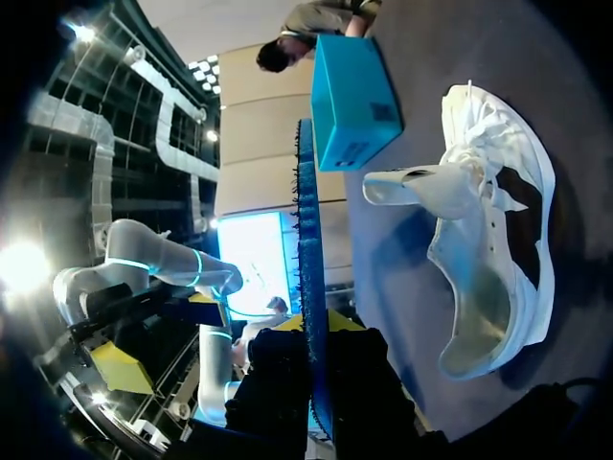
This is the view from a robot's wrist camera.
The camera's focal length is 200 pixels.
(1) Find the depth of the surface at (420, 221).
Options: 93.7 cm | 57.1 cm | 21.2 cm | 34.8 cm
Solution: 34.8 cm
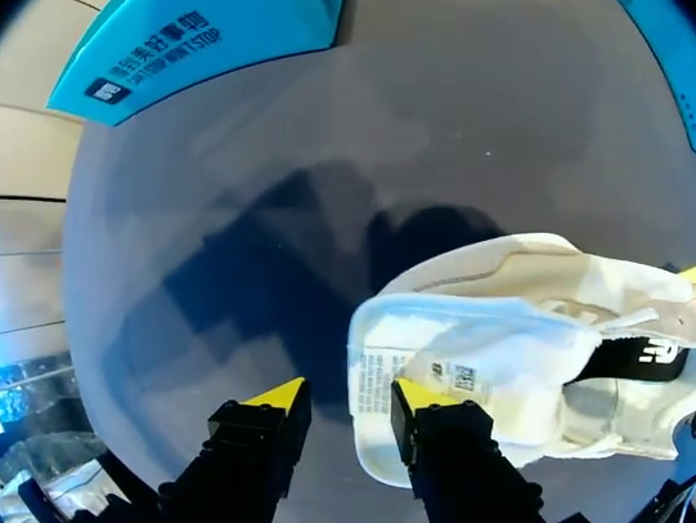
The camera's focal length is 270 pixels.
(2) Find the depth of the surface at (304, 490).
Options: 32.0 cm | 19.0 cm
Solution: 19.0 cm
